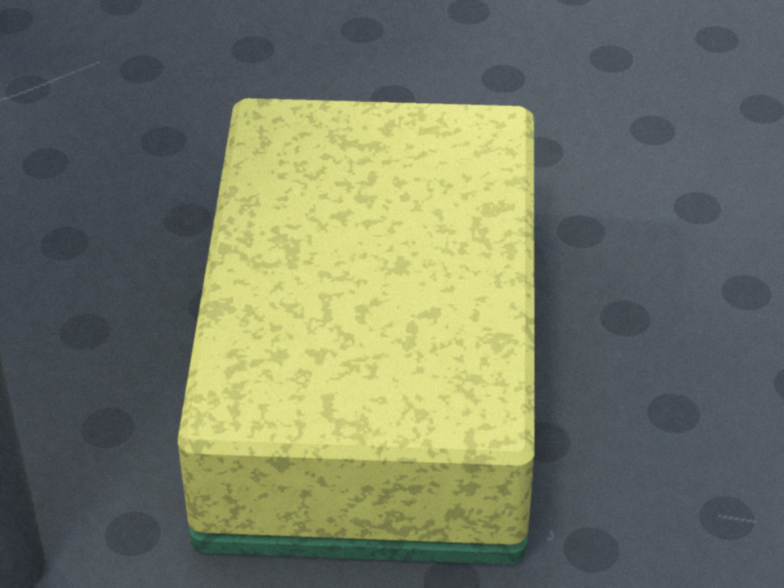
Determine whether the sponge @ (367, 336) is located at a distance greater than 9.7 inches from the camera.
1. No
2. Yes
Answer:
2
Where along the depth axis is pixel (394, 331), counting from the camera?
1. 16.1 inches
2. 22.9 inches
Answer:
1
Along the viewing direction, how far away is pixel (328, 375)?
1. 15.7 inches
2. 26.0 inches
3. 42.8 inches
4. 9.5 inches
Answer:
1
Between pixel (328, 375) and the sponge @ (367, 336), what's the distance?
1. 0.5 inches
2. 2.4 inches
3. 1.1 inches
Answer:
1
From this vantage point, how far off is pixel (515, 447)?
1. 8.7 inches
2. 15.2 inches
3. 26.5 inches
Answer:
2
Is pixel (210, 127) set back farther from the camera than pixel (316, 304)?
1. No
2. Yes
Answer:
2
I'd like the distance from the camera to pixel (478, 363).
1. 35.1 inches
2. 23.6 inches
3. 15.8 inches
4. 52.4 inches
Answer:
3
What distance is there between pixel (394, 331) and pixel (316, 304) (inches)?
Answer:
0.7 inches
